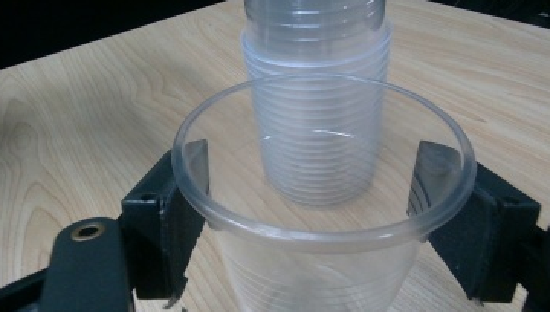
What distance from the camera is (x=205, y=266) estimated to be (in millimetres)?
173

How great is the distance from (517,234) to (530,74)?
28.1cm

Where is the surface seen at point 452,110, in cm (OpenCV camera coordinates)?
(13.6, -3.4, 25.1)

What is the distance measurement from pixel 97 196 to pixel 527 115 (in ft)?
1.006

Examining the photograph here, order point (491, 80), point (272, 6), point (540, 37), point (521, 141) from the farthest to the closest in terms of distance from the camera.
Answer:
1. point (540, 37)
2. point (491, 80)
3. point (521, 141)
4. point (272, 6)

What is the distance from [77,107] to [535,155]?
365 millimetres

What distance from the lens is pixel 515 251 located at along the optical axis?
7.2 cm

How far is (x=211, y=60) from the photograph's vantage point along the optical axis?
354 mm

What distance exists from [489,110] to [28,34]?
0.555 m

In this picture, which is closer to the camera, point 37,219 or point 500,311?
point 500,311

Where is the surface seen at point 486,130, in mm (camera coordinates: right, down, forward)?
(149, -18, 231)

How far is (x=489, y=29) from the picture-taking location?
1.142 feet

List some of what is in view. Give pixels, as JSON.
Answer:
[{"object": "single clear plastic cup", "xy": [321, 225]}]

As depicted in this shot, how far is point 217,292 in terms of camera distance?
16.2 centimetres

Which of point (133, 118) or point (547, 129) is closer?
point (547, 129)

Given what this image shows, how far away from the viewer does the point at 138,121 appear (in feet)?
0.919

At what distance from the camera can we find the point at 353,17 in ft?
0.416

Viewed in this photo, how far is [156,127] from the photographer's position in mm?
270
